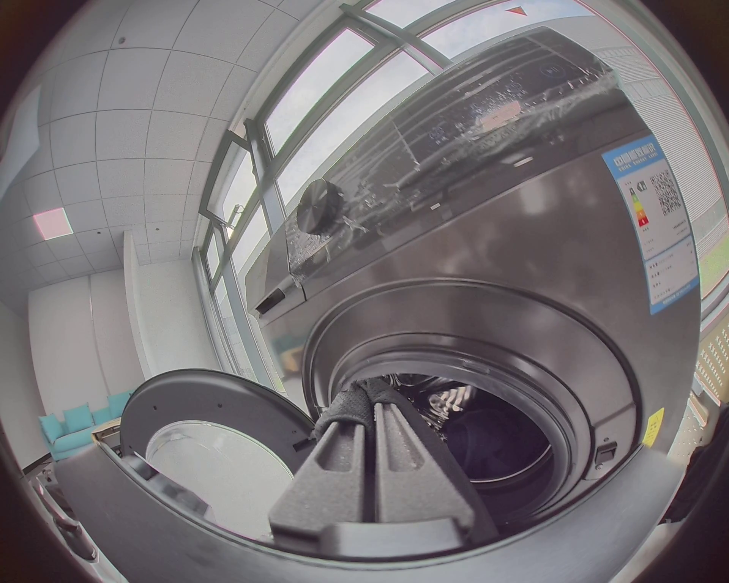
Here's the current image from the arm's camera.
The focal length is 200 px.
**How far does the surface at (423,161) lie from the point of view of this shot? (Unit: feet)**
0.4 ft.

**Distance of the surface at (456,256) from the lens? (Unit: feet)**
0.4 ft.

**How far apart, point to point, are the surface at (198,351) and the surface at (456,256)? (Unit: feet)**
12.4 ft.

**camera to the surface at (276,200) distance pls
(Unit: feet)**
4.8 ft.

